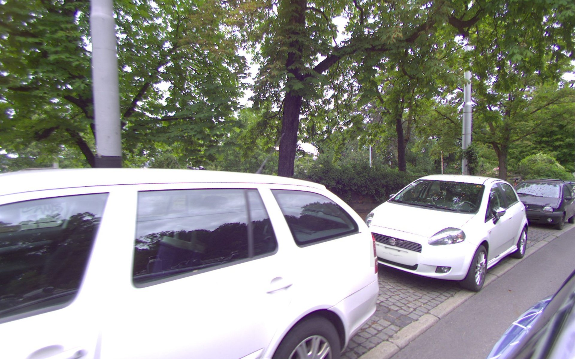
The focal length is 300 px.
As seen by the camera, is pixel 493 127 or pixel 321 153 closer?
pixel 493 127

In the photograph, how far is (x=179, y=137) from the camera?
8918mm

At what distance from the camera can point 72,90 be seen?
7.15 m

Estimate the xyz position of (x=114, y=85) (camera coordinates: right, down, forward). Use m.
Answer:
(-1.81, -0.93, 3.18)

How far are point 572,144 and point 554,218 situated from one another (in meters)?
22.5

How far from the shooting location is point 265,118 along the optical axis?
11.1 meters

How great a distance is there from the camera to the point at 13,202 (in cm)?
106

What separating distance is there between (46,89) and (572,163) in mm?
33887

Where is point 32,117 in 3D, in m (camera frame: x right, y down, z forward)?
(-10.50, -2.37, 12.44)

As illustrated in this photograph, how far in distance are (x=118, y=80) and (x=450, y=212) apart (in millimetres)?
4495

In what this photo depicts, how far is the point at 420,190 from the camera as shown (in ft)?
16.5

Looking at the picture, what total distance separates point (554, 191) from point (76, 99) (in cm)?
1487

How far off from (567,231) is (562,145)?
2633cm

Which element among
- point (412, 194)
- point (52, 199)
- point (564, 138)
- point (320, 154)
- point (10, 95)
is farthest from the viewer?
point (320, 154)

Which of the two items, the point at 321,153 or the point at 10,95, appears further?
the point at 321,153

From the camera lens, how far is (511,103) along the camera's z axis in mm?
16537

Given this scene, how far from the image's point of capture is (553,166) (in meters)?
19.8

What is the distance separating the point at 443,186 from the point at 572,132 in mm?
28674

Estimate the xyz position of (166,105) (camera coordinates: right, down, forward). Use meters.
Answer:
(-3.64, -2.12, 9.22)

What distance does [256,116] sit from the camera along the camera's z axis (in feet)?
38.3

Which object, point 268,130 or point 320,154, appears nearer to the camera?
point 268,130

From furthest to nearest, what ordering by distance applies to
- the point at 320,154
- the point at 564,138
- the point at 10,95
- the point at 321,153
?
the point at 321,153
the point at 320,154
the point at 564,138
the point at 10,95

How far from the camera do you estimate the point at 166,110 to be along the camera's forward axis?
928cm
